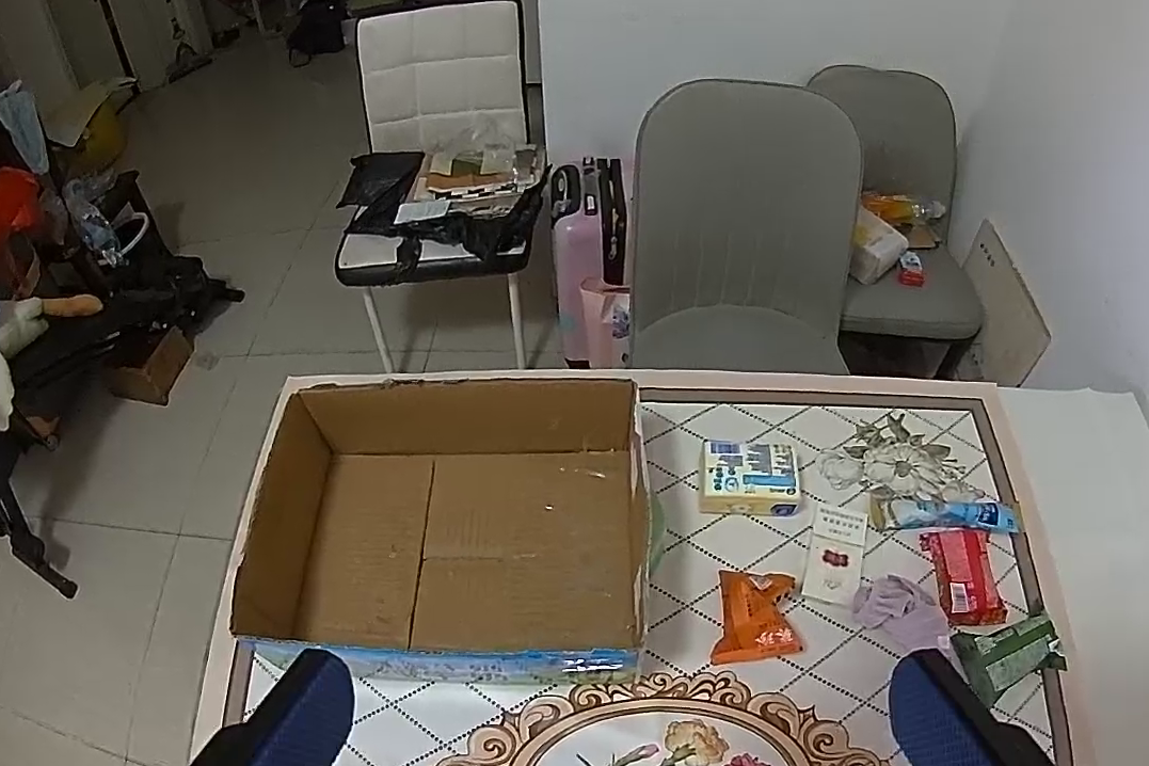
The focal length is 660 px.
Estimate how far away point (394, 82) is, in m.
1.297
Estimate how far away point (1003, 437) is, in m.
0.691
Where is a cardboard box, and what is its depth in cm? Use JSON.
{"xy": [443, 525], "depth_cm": 61.8}
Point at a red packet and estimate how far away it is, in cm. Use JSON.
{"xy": [962, 574], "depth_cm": 57.2}
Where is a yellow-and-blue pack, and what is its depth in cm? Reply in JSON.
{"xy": [749, 476], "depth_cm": 60.8}
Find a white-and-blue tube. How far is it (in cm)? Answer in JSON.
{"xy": [951, 513], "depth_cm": 60.8}
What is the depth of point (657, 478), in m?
0.658
